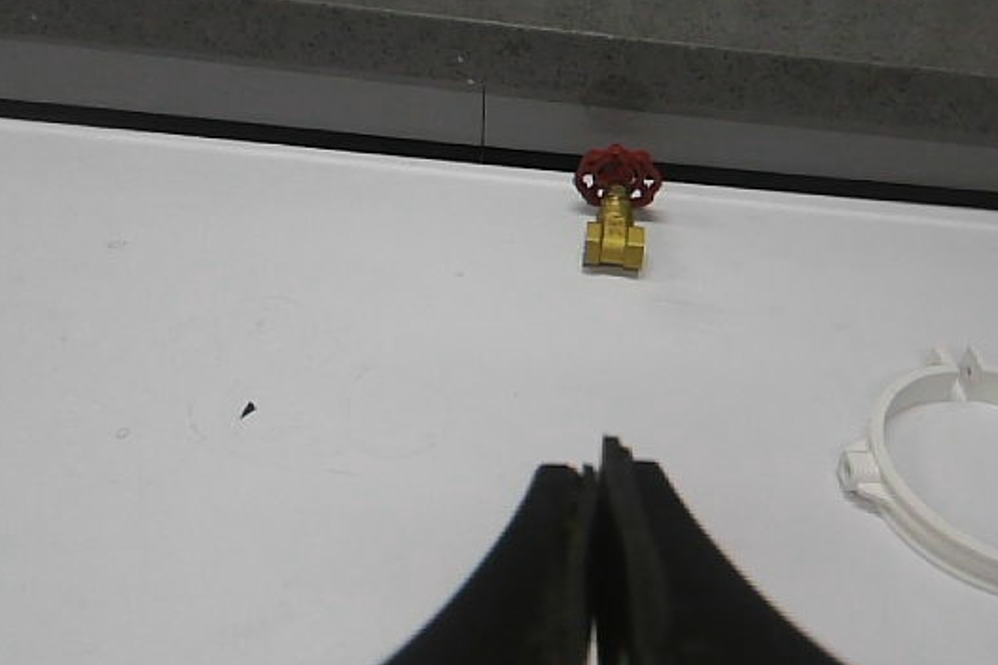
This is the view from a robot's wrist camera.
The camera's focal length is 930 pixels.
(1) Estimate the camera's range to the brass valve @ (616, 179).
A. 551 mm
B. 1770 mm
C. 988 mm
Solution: A
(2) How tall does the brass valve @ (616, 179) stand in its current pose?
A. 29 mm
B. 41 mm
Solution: B
